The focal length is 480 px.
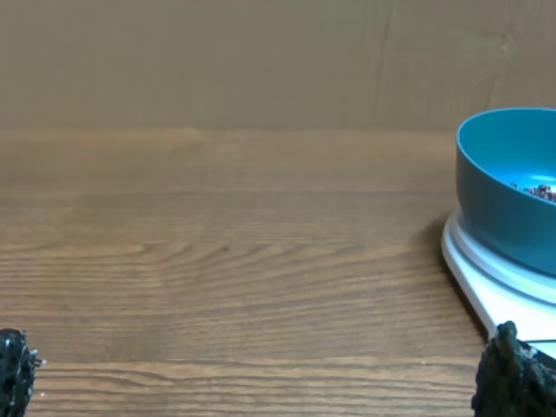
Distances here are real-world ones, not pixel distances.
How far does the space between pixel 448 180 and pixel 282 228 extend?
0.20 m

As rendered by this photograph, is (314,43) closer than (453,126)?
Yes

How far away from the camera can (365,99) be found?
23.87 inches

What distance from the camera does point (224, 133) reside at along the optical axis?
60.1 centimetres

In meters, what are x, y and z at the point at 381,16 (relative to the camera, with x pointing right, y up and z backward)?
(0.121, 0.225, -0.550)

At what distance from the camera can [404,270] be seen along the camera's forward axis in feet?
1.26

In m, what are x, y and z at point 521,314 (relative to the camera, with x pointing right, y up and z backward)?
(0.158, -0.068, -0.313)

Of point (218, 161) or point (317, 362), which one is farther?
point (218, 161)

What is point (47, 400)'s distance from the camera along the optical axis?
0.27 meters

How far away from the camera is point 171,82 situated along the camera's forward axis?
58.1 centimetres

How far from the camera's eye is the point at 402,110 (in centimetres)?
61.6

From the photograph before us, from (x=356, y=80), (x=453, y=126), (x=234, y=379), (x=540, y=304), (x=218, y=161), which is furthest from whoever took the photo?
(x=453, y=126)

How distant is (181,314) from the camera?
1.099 feet

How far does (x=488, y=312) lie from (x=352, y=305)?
0.09 metres

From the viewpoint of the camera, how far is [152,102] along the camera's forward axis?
23.39 inches

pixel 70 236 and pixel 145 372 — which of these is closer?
pixel 145 372

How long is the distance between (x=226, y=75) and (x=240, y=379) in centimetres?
39.6

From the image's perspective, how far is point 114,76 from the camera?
22.60 inches

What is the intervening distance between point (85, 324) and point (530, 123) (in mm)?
384

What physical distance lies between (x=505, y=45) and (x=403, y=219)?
0.964 ft

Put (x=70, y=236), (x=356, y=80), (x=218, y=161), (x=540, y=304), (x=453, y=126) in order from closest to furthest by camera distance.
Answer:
(x=540, y=304)
(x=70, y=236)
(x=218, y=161)
(x=356, y=80)
(x=453, y=126)

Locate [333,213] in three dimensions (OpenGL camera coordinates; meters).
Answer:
(0.052, -0.004, -0.450)

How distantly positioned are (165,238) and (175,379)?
14.7 cm
